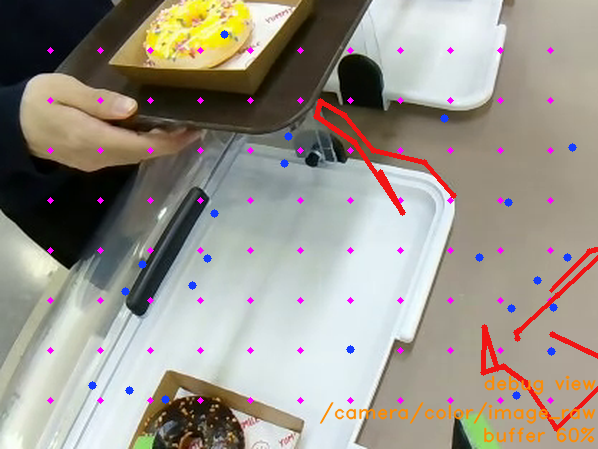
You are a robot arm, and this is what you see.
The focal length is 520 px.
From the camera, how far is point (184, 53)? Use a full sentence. The distance between the camera and point (184, 53) comes out to 393 millimeters.
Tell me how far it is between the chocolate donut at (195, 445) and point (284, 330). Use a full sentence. The real-world distance between the chocolate donut at (195, 445) and point (284, 330) is approximately 138 millimeters.
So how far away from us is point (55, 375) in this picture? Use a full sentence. The distance from the camera to point (55, 375) is 490 millimeters.
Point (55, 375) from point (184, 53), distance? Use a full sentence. distance from point (55, 375) to point (184, 53) is roughly 349 millimeters
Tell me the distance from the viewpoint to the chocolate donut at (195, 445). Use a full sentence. The z-distance from the camera to the chocolate donut at (195, 445) is 408 millimeters.
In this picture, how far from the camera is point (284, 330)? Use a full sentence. The scene depth at point (284, 330) is 485 millimeters.
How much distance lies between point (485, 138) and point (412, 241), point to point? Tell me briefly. Straight-line distance, point (485, 138) to point (412, 241): 167 millimeters.
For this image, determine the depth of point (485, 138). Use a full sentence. Relative to the camera, point (485, 138) sits at a depth of 569 millimeters.
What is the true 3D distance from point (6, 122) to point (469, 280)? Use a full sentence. The distance from point (6, 122) to point (469, 280) is 438 millimeters.
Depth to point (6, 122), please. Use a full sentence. Measured from the camera, point (6, 122) is 376 millimeters away.
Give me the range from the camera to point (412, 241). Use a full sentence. In this image, the depth of point (412, 241) is roughly 508 millimeters.
